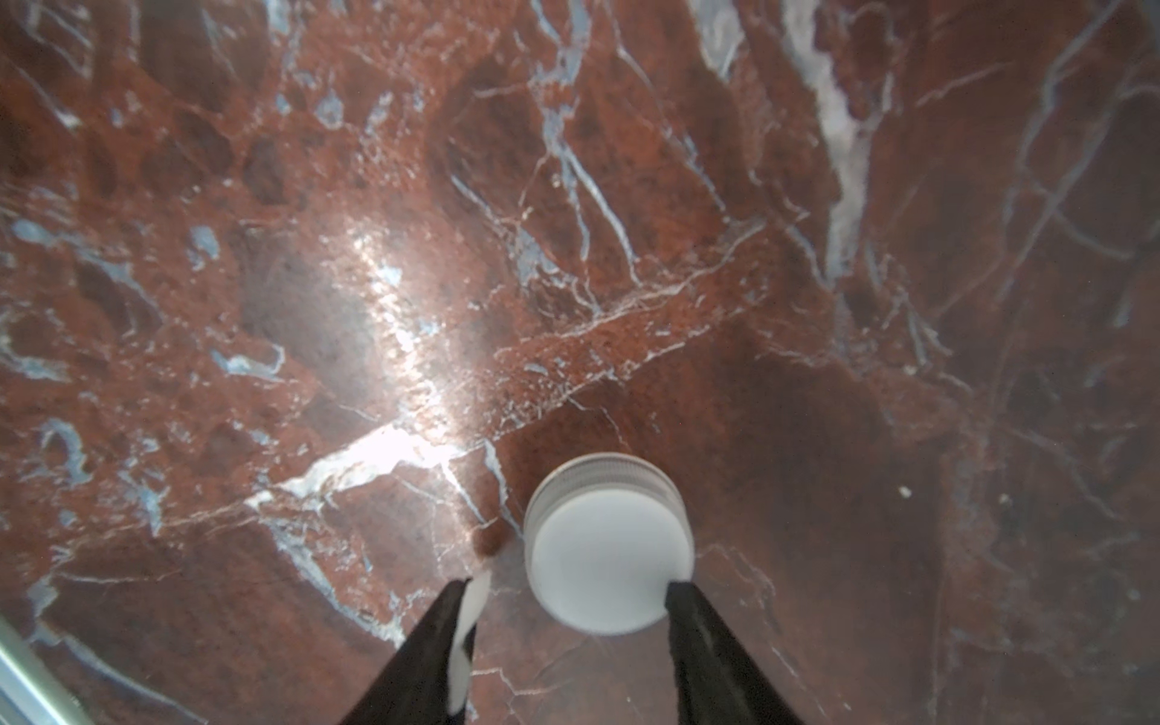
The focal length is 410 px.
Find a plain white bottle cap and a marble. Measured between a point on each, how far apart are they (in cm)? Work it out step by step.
Plain white bottle cap: pixel (606, 522), depth ≈ 8.9 cm
Marble: pixel (400, 250), depth ≈ 8.5 cm
Gap across the image ≈ 6.9 cm
Depth gap = 8.9 - 8.5 = 0.4 cm
Total distance = √(gap across the image² + depth gap²) = √(6.9² + 0.4²) = 6.9 cm
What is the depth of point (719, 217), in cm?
8.4
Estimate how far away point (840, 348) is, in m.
0.092
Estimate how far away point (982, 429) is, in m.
0.098
